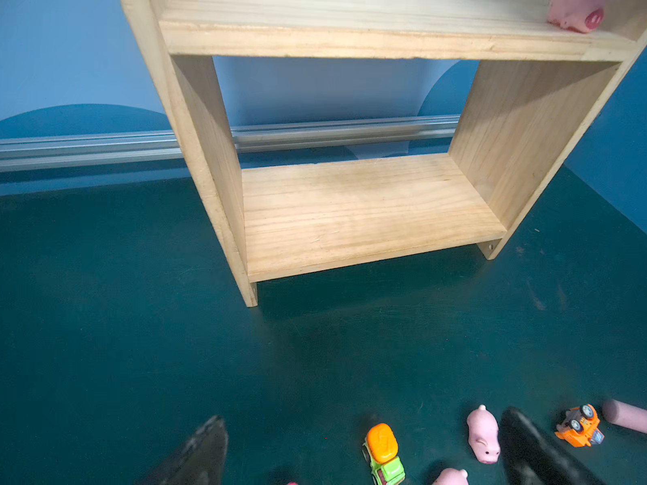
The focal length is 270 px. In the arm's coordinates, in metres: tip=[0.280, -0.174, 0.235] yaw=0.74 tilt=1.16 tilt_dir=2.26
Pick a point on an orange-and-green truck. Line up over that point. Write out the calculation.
Orange-and-green truck: pixel (383, 454)
Where the gripper would land: (330, 479)
Error right in the picture ≈ 0.047 m
Error up in the picture ≈ 0.016 m
Picture right, in the arm's axes = (cos(yaw), sin(yaw)) = (cos(0.74), sin(0.74)) = (0.738, 0.674)
Picture up, in the arm's axes = (-sin(yaw), cos(yaw)) = (-0.674, 0.738)
Move = error right × picture right + error up × picture up = 0.047 × (0.738, 0.674) + 0.016 × (-0.674, 0.738) = (0.024, 0.043) m
Goal = tip + move = (0.280, -0.174) + (0.024, 0.043) = (0.304, -0.131) m
Length of the move = √(0.024² + 0.043²) = 0.049 m
Already lined up (within 0.02 m)? 0.049 ≥ 0.02, so no
